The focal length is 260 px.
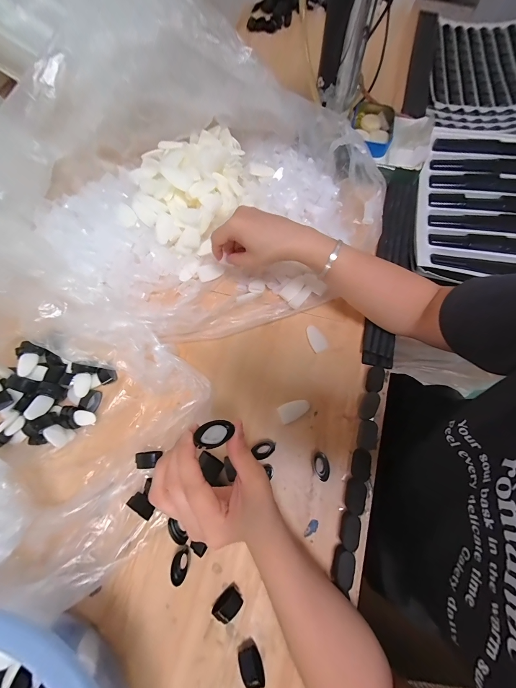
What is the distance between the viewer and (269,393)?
1.201ft

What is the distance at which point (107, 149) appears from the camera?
47.6cm

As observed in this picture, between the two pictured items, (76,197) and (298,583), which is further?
(76,197)

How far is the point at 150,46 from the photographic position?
35.1 cm

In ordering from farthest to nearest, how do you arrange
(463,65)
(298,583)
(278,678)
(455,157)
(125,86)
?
(463,65)
(455,157)
(125,86)
(278,678)
(298,583)

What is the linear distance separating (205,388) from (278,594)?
0.227 m

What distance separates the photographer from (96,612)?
0.983 ft

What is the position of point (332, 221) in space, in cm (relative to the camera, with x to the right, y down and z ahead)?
(12.6, -20.6, 43.3)

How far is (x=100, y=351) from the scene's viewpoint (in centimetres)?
36.4

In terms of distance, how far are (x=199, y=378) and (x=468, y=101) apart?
1.224 meters

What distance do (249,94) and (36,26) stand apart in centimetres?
40.7

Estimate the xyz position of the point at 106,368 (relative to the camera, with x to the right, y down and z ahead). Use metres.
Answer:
(-0.218, 0.036, 0.369)

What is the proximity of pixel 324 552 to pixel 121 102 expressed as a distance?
690 mm

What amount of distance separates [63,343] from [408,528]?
52.8 centimetres

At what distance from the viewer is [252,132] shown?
47.7cm

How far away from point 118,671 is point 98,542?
12.2 cm

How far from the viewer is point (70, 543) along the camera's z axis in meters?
0.304

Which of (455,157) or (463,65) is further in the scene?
(463,65)

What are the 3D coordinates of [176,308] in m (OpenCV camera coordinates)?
(-0.122, -0.053, 0.386)

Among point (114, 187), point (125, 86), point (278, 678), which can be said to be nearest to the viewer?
point (278, 678)

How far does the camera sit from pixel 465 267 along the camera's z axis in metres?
0.435

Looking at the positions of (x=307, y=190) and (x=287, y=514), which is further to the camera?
(x=307, y=190)

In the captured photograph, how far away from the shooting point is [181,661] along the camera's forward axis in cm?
28.6
